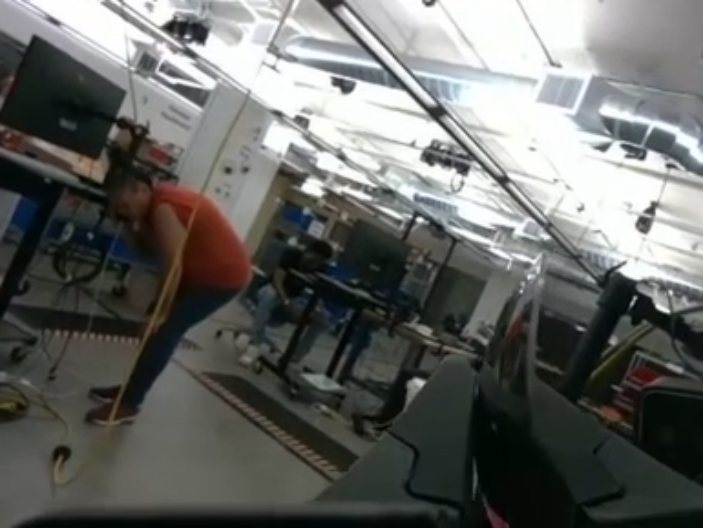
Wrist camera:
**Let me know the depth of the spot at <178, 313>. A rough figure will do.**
Approximately 286 centimetres.

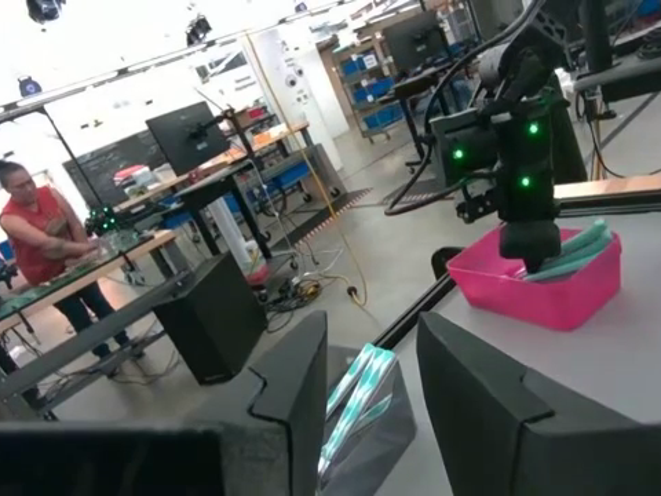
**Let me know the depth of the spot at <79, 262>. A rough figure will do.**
Approximately 288 centimetres.

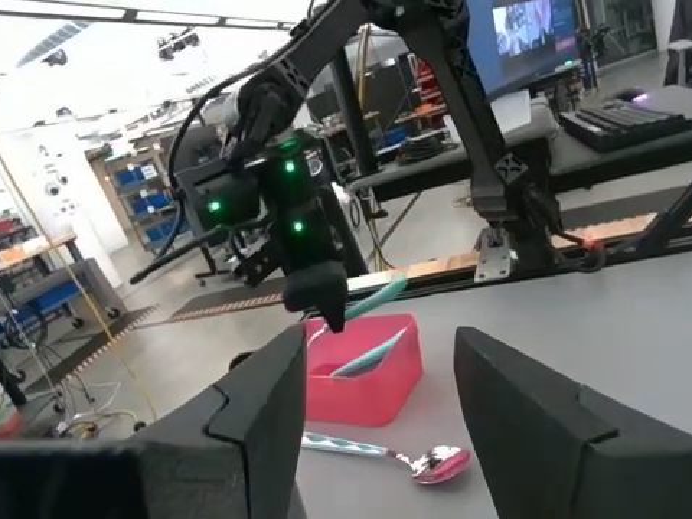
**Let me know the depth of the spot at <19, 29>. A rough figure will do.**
Approximately 424 centimetres.

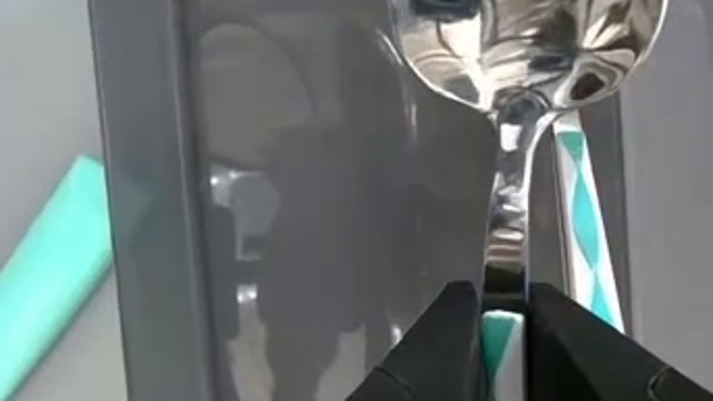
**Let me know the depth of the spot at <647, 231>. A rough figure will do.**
Approximately 19 centimetres.

